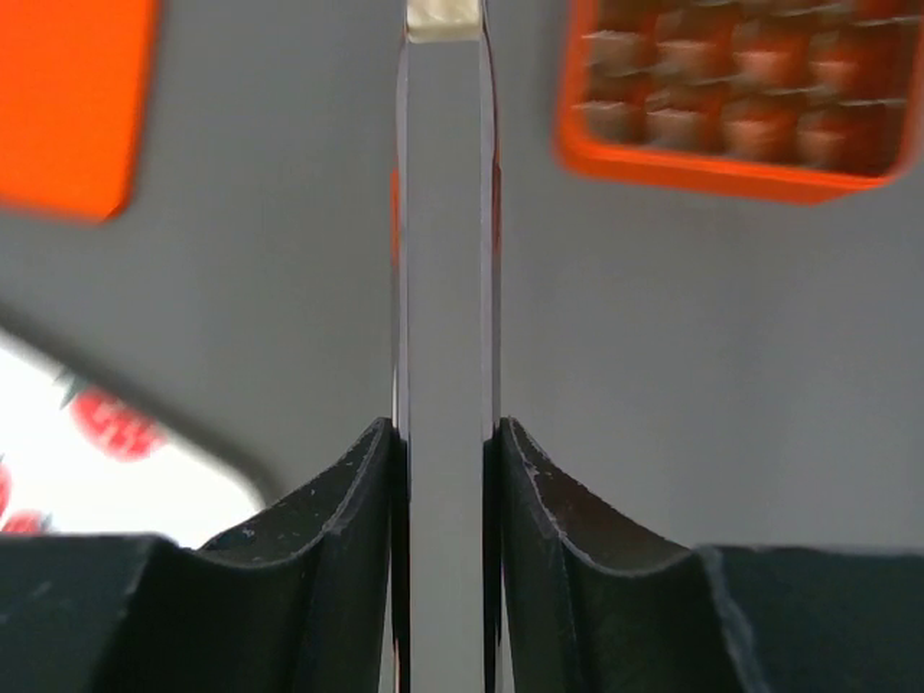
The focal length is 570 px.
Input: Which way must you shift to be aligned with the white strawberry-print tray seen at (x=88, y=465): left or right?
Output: left
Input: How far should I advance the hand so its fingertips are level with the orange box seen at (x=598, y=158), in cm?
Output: 19.6
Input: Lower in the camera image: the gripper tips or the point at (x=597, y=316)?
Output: The gripper tips
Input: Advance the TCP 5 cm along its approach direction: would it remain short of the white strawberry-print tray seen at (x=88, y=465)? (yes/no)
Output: Yes
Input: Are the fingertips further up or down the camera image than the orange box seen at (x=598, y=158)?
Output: Down
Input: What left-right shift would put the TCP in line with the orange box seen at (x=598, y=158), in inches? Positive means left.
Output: -3.1
